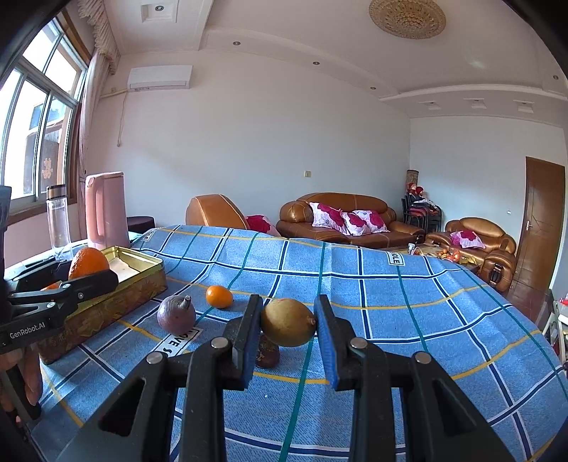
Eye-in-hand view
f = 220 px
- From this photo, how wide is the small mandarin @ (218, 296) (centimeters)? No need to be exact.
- 4 centimeters
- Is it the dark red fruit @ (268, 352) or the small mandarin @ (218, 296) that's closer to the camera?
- the dark red fruit
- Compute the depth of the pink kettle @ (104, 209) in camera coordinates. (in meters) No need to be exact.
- 0.40 meters
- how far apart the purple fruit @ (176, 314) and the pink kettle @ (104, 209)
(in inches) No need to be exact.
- 16 inches
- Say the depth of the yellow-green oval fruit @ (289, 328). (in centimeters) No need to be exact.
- 10 centimeters
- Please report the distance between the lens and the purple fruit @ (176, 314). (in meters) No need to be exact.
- 0.22 meters
